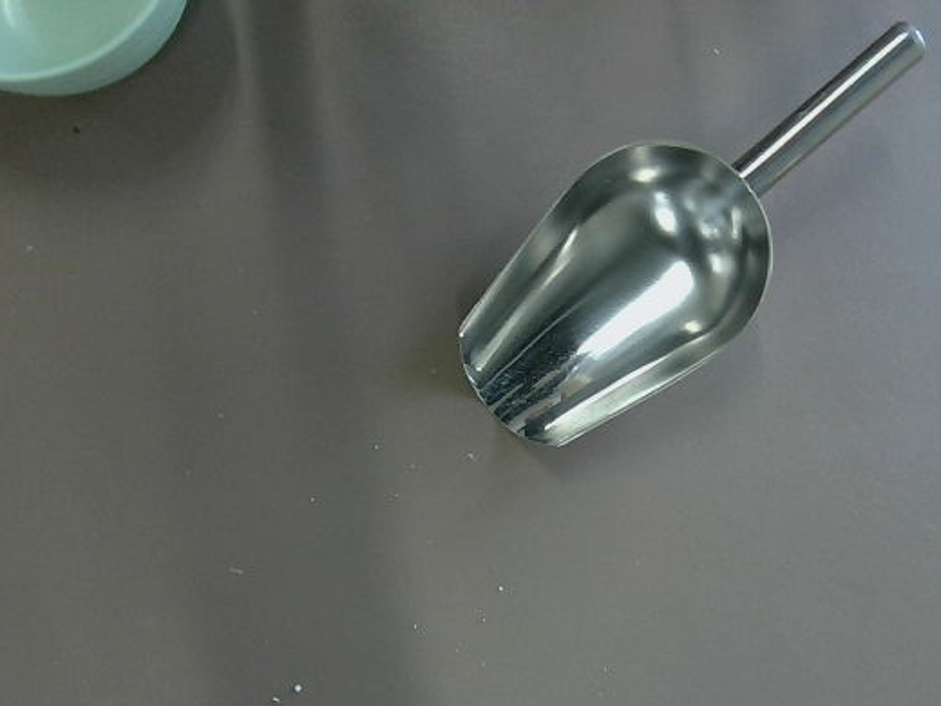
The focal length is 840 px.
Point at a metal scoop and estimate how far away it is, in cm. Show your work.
Location: (628, 290)
Edge pixels: (630, 147), (766, 283)
Apparent size = √((766 − 630)² + (283 − 147)²) = 192 px
Actual size ≈ 8.3 cm
Depth = focal length × actual size ÷ apparent size = 840 × 8.3 ÷ 192 = 36.3 cm
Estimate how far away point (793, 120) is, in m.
0.356
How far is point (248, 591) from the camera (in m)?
0.383
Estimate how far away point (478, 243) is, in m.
0.394
